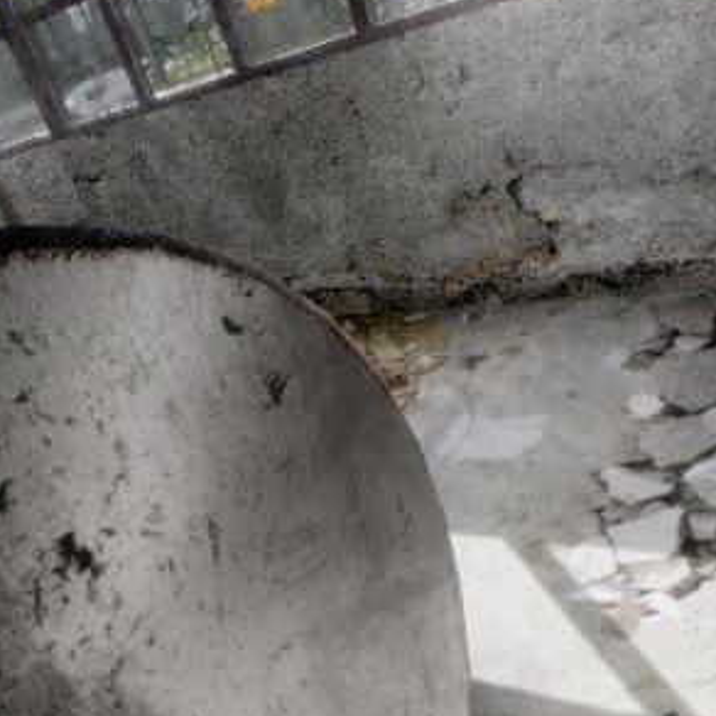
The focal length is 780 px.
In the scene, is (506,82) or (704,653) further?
(506,82)

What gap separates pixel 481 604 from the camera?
4991mm

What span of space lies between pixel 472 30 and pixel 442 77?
42 cm

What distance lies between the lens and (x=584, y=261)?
7.68 meters

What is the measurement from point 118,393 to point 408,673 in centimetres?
168

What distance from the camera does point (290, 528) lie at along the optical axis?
6.70 feet

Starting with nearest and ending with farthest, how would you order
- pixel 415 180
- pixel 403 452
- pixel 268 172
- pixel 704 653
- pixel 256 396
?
pixel 256 396, pixel 403 452, pixel 704 653, pixel 415 180, pixel 268 172

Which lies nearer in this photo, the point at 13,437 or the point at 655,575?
the point at 13,437

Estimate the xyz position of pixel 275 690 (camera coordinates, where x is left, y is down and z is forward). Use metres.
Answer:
(0.21, 0.88, 1.96)

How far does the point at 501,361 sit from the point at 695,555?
2748mm

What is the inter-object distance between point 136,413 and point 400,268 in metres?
7.00

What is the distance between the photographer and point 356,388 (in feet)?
7.76

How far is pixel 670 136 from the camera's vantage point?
688 cm

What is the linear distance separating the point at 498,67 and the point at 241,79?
2.45 m

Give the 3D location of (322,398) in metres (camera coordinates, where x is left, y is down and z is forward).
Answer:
(0.11, 0.12, 2.19)

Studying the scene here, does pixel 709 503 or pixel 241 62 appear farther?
pixel 241 62

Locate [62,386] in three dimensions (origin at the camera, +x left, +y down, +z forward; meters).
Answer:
(0.55, 0.05, 1.38)

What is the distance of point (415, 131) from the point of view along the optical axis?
7.59 metres

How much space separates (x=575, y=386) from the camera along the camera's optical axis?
22.1 feet

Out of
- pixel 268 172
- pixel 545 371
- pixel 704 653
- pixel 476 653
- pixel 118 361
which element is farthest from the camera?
pixel 268 172

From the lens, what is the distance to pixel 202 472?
173 cm

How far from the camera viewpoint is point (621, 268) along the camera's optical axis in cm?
759

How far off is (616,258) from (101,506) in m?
6.74
